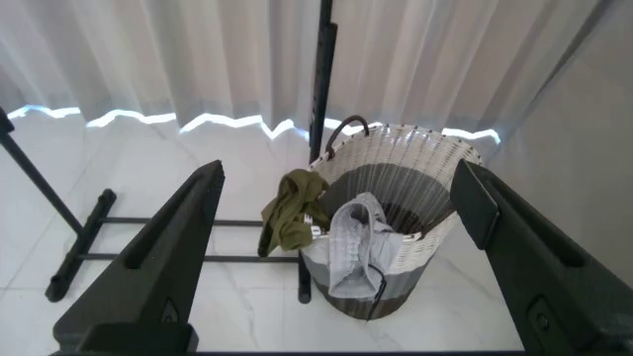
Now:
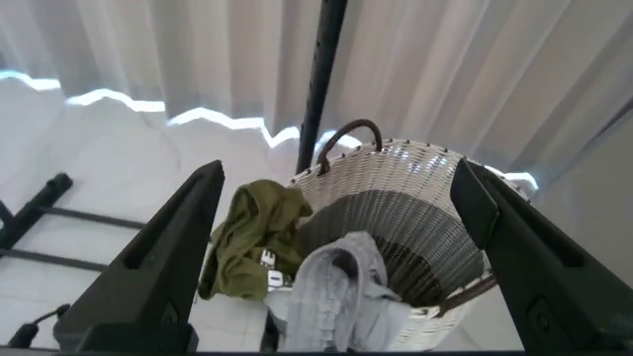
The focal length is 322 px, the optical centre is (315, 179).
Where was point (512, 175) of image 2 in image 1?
[480, 133]
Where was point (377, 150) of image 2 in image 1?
[366, 135]
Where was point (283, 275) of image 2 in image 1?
[320, 228]
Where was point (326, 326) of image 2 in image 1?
[353, 252]
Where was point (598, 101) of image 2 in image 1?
[538, 64]
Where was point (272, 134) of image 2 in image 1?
[271, 128]
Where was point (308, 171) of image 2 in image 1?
[320, 158]
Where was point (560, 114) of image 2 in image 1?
[510, 78]
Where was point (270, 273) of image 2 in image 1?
[312, 227]
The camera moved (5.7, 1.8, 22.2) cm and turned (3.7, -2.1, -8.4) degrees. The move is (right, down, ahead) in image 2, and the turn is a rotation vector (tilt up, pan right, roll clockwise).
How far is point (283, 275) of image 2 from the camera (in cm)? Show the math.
Match in image 1: (320, 228)
Lens distortion: small
Without the rotation = (320, 228) rotated by (-3.7, 2.1, 8.4) degrees = (323, 251)
Disparity in x = 323 - 283 = 40 px
Pixels from centre = 323 - 315 = 8 px
Depth = (focal length * move right - pixels from centre * move ahead) / disparity = (322 * 5.7 - 8 * 22.2) / 40 = (1835.4 - 177.6) / 40 = 1657.8 / 40 = 41.4 cm
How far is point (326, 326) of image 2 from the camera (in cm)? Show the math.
Match in image 1: (353, 252)
Lens distortion: small
Without the rotation = (353, 252) rotated by (-3.7, 2.1, 8.4) degrees = (353, 280)
Disparity in y = 280 - 326 = -46 px
Pixels from centre = 280 - 179 = 101 px
Depth = (focal length * move down - pixels from centre * move ahead) / disparity = (322 * 1.8 - 101 * 22.2) / (-46) = (579.6 - 2242.2) / (-46) = -1662.6 / (-46) = 36.1 cm
